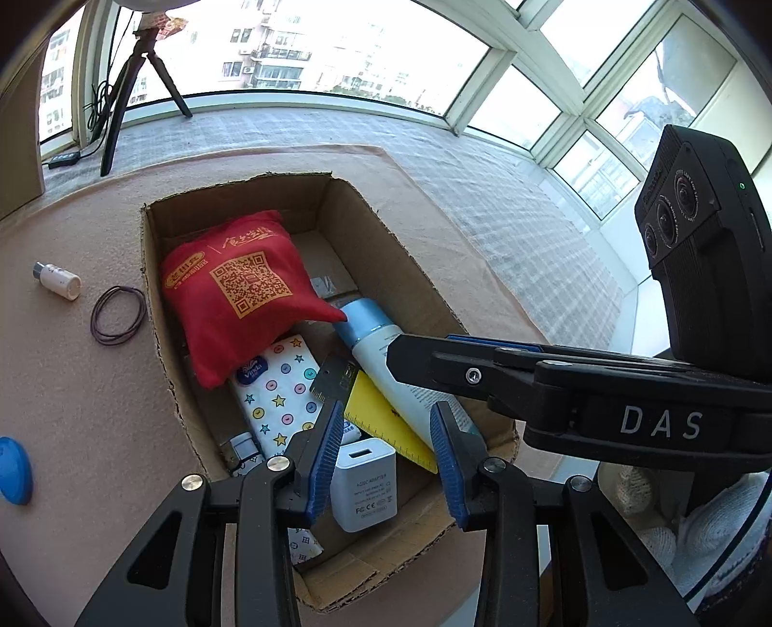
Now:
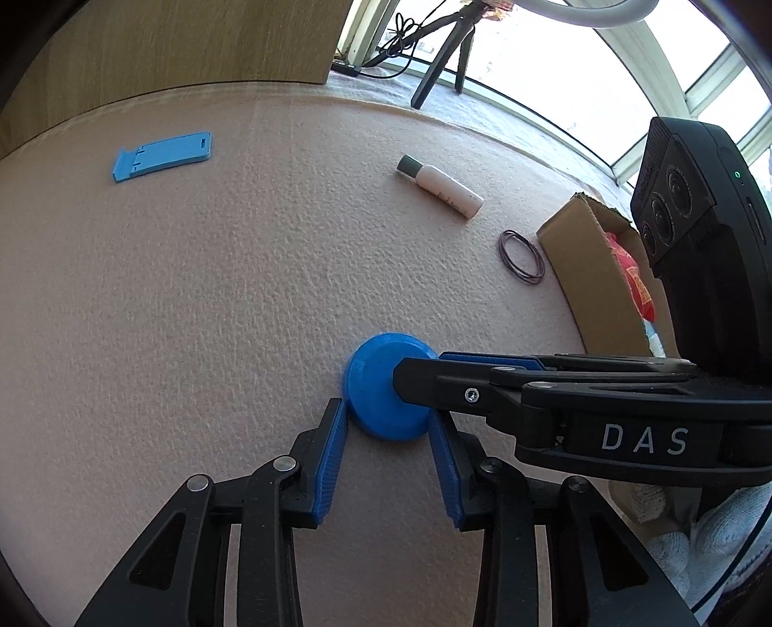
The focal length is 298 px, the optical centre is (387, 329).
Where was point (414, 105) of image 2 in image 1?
[102, 173]
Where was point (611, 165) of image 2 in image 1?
[441, 115]
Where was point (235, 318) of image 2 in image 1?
out of view
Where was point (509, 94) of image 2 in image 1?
[265, 87]
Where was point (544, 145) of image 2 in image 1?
[301, 125]
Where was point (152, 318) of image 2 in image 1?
out of view
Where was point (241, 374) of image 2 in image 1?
out of view
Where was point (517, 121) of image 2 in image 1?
[271, 112]
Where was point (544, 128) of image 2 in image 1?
[318, 104]
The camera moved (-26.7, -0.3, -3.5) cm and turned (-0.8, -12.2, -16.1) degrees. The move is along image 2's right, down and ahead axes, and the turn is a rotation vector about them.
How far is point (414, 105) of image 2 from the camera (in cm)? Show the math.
Match in image 1: (102, 173)
Lens distortion: too large to triangulate
Depth: about 28.5 cm
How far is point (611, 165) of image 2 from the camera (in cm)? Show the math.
Match in image 1: (441, 115)
Lens distortion: too large to triangulate
Depth: about 66.4 cm
